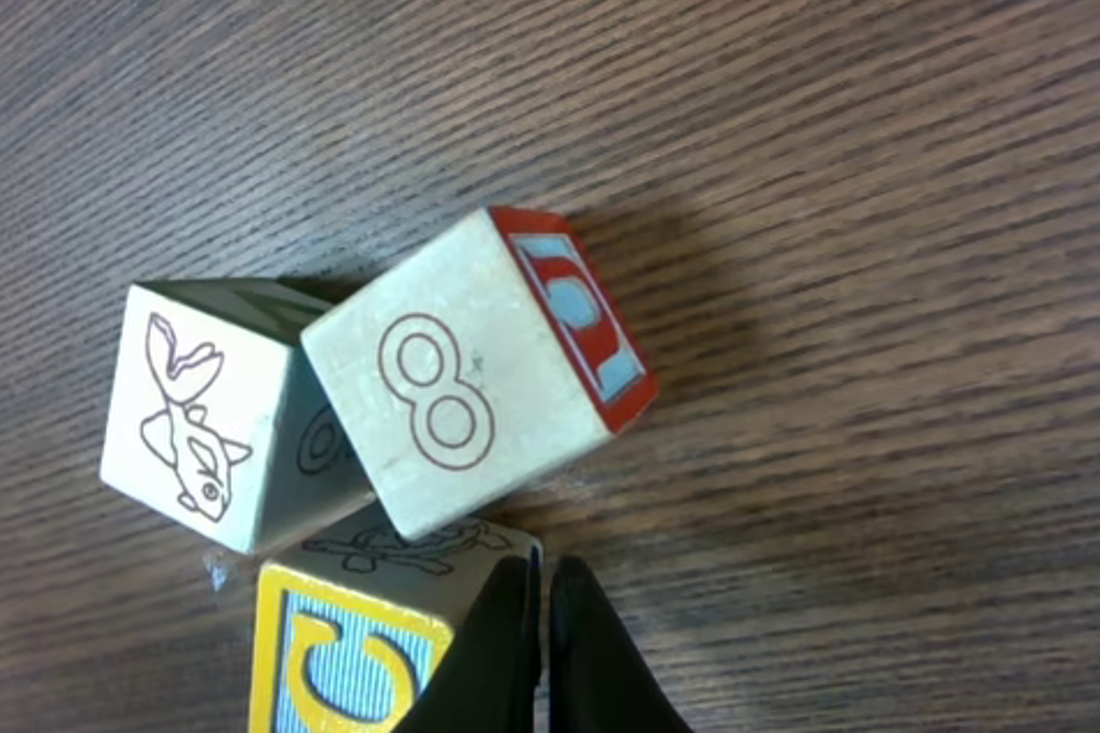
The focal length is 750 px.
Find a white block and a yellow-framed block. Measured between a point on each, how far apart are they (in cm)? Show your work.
White block: pixel (435, 384), depth ≈ 8.7 cm
Yellow-framed block: pixel (347, 664), depth ≈ 9.5 cm
Difference across the image ≈ 3.8 cm
Depth difference = 9.5 - 8.7 = 0.8 cm
Distance = sqrt(difference across the image^2 + depth difference^2) = sqrt(3.8^2 + 0.8^2) = 3.9 cm
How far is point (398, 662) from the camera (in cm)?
9.2
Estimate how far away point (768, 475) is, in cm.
10.4
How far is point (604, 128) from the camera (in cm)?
10.8
